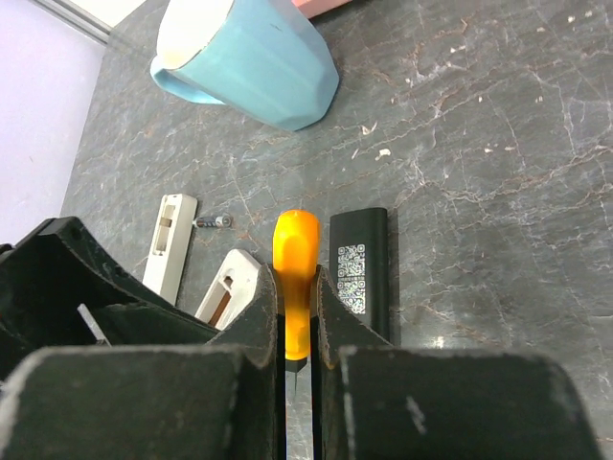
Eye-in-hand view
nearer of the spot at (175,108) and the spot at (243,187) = spot at (243,187)
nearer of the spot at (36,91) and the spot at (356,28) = spot at (356,28)
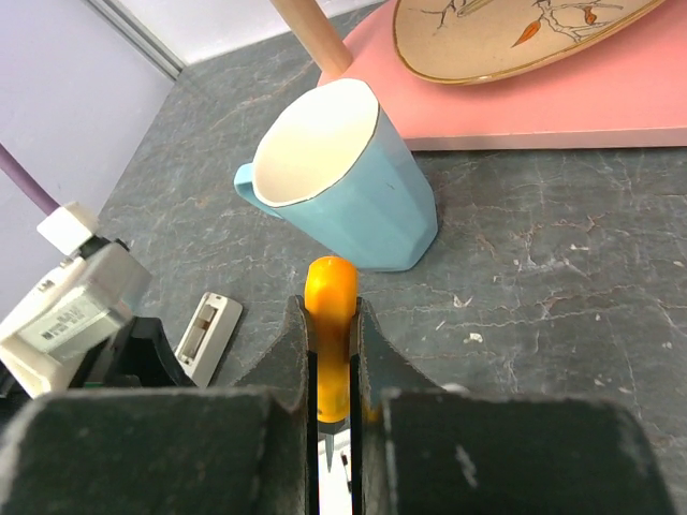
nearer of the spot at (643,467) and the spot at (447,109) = spot at (643,467)
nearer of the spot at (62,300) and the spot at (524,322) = spot at (62,300)
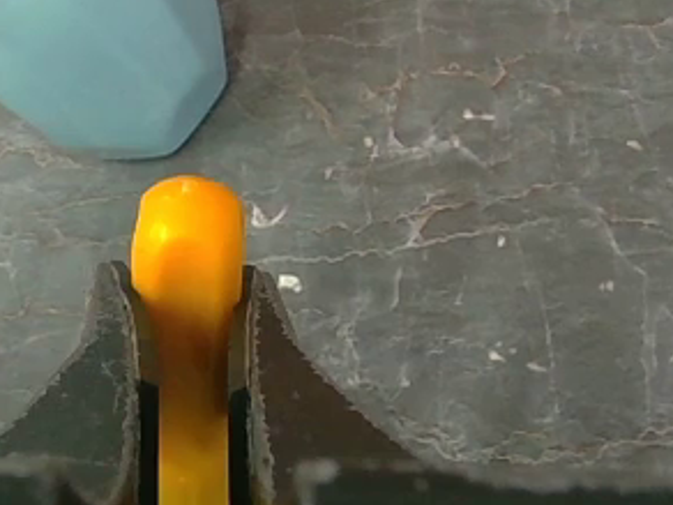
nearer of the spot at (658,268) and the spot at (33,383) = spot at (658,268)
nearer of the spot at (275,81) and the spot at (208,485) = spot at (208,485)
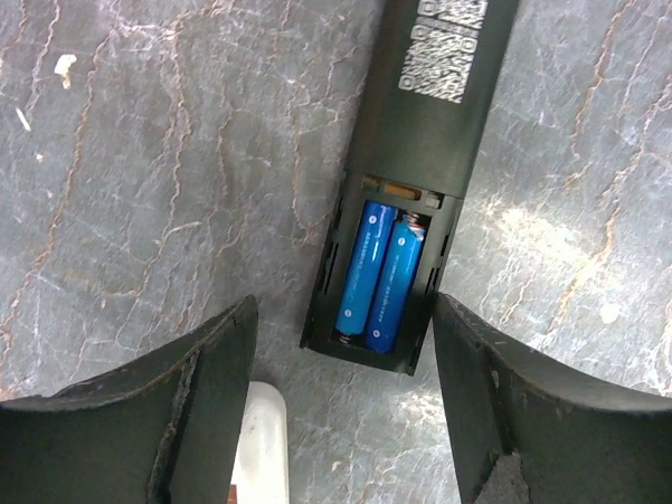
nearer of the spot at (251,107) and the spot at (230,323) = spot at (230,323)
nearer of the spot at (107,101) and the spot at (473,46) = spot at (473,46)
